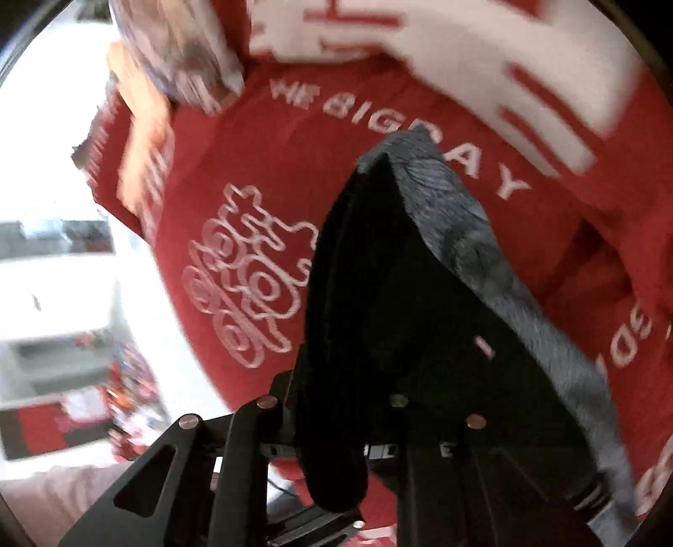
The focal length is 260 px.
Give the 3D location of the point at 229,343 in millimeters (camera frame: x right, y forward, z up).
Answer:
(-113, 269, -64)

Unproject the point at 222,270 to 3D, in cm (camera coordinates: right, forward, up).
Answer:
(-12.0, 26.8, 1.8)

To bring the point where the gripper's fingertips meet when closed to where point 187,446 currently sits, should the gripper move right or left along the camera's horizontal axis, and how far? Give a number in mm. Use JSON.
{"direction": "left", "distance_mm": 41}

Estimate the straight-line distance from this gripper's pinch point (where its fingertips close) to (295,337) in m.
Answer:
0.10

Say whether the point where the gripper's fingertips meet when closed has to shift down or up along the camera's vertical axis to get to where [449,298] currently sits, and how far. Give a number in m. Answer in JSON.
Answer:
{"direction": "up", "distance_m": 0.030}

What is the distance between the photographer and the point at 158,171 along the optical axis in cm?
38.4

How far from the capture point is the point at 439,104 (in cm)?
16.2

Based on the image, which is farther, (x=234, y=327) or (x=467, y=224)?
(x=234, y=327)

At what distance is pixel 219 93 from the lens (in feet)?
0.88

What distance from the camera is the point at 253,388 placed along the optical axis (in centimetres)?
25.6

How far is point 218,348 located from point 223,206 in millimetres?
165

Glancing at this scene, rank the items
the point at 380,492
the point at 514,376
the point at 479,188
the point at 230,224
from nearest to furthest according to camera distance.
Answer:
1. the point at 514,376
2. the point at 479,188
3. the point at 380,492
4. the point at 230,224

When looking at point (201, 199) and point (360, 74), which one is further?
point (201, 199)

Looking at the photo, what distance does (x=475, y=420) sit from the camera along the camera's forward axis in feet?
0.20

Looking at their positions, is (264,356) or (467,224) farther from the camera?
(264,356)

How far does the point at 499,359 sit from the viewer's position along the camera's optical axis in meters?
0.13

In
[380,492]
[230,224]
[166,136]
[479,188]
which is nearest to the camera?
[479,188]

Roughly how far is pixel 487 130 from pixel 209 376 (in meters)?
0.40

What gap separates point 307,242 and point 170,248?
0.25 metres

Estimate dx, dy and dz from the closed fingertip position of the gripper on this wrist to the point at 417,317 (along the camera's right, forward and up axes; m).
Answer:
(0.051, 0.021, 0.018)

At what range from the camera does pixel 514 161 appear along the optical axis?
0.469ft

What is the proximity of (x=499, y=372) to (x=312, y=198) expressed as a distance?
19.7cm

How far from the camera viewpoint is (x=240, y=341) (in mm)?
259

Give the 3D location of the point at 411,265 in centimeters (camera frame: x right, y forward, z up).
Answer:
(4.7, 14.7, 1.3)

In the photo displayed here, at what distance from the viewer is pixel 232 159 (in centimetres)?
26.4

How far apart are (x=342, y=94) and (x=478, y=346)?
9.59 inches

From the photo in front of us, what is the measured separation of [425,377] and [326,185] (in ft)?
0.55
